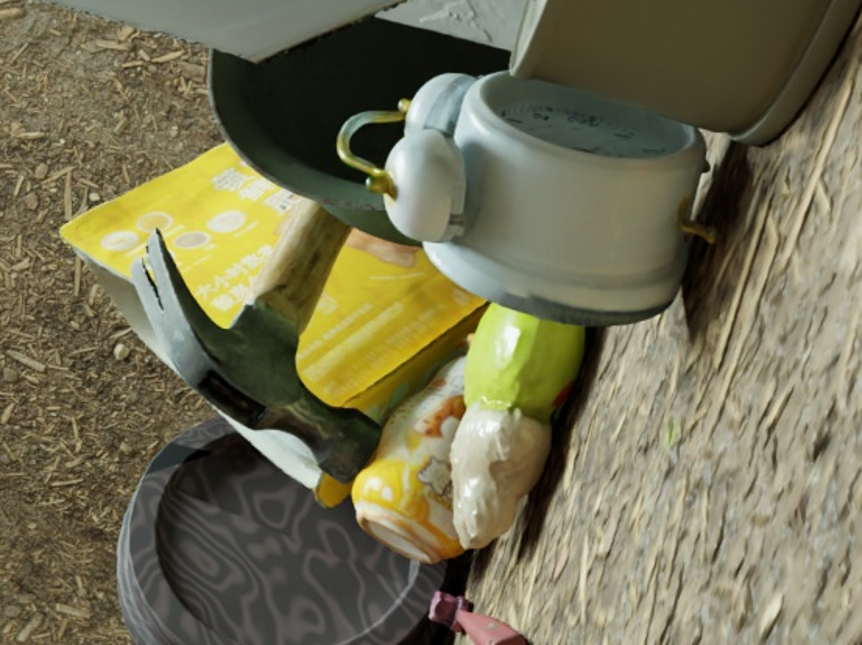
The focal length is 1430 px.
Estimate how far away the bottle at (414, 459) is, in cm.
69.6
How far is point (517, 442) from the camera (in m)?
0.565
